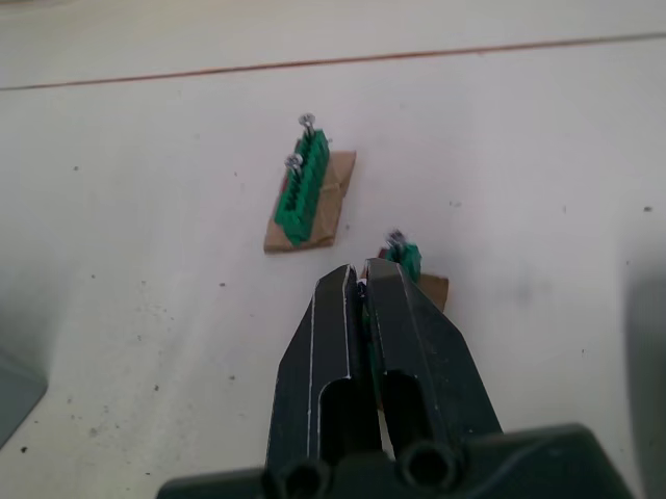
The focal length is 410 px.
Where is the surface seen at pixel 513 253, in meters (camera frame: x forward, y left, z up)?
(0.126, -0.056, -0.002)

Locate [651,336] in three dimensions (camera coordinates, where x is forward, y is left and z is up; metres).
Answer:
(0.108, -0.086, -0.024)

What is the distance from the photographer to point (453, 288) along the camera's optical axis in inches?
4.75

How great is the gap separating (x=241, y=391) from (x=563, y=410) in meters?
0.09

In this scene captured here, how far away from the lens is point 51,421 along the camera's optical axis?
0.12 meters

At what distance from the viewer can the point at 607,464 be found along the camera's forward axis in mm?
45

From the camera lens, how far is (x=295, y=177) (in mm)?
144

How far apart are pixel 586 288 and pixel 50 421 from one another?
16.8cm

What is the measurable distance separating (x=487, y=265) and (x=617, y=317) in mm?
37

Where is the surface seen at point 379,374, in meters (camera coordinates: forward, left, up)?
(0.066, -0.008, -0.021)

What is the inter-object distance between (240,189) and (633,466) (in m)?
0.14

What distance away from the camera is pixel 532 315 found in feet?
0.37

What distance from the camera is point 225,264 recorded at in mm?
141

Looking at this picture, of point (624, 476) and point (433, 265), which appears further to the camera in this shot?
point (433, 265)

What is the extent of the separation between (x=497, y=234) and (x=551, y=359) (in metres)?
0.04

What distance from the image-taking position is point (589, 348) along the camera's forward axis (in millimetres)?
107

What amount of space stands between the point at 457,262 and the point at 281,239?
0.06 metres

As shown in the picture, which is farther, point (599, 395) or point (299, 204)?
point (299, 204)

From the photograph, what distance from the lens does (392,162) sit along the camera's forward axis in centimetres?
15.4

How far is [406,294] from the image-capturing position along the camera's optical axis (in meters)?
0.08
